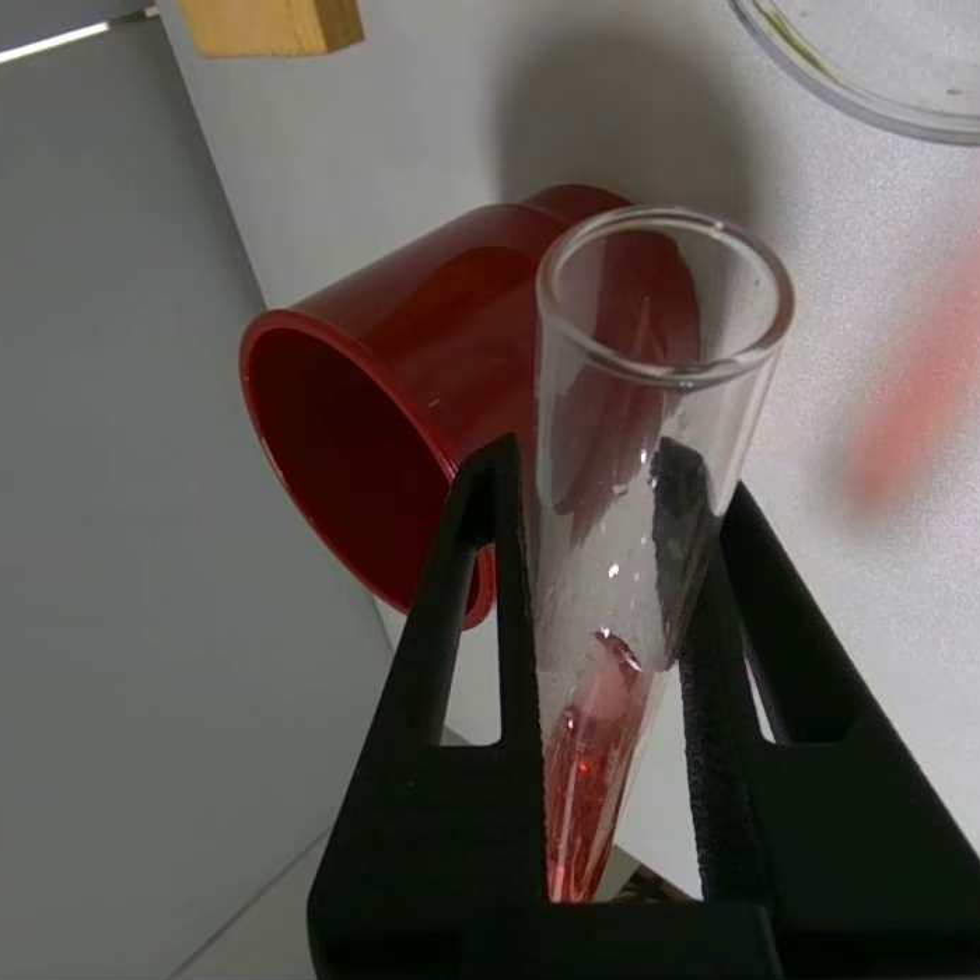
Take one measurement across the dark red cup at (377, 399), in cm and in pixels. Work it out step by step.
True size ≈ 9.4 cm
Endpoints: (299, 508), (521, 201)
Size in pixels = √((521 − 299)² + (508 − 201)²) = 379 px
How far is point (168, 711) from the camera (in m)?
0.432
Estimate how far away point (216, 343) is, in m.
0.387
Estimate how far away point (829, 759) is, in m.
0.078
